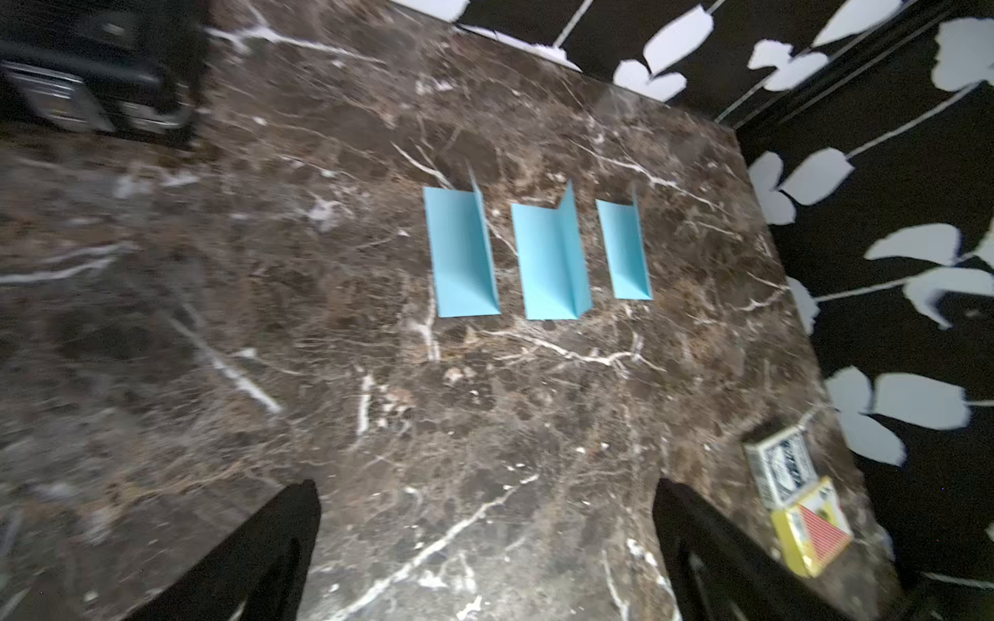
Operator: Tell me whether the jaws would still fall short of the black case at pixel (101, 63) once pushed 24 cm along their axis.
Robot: No.
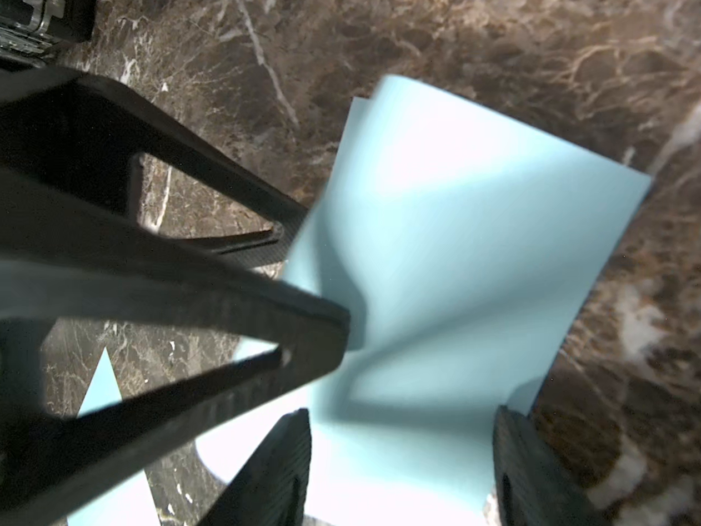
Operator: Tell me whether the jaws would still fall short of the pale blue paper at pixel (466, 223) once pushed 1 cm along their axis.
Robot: Yes.
